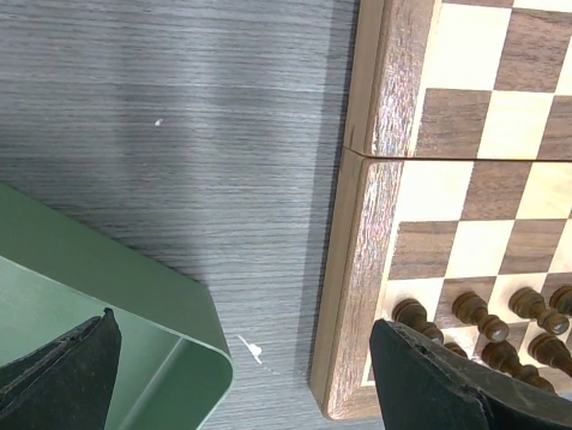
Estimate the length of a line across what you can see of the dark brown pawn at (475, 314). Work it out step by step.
Physical span ≈ 2.9 cm
Edge pixels: (458, 297), (501, 340)
Apparent span = √((501 - 458)² + (340 - 297)²) = 61 px
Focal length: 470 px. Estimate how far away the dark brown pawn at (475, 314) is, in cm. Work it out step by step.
Depth = focal length · physical span / apparent span = 470 · 2.9 / 61 = 22.3 cm
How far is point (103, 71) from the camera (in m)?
0.181
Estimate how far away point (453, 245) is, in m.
0.221
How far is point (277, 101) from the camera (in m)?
0.201
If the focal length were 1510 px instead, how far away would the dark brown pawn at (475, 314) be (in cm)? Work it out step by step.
Depth = focal length · physical span / apparent span = 1510 · 2.9 / 61 = 71.8 cm
